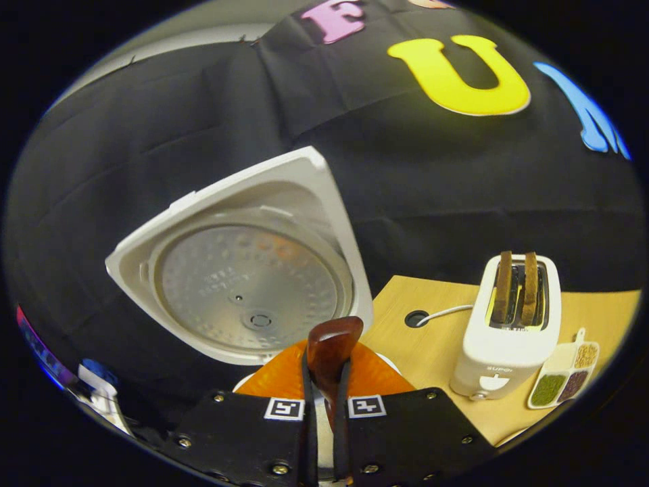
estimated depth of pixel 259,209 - 13.3 centimetres
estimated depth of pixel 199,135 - 63.7 centimetres
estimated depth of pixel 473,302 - 38.7 centimetres
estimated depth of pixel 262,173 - 11.0 centimetres
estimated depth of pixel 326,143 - 54.8 centimetres
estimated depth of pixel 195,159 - 66.5 centimetres
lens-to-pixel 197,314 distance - 17.5 centimetres
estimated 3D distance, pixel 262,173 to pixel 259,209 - 3.1 centimetres
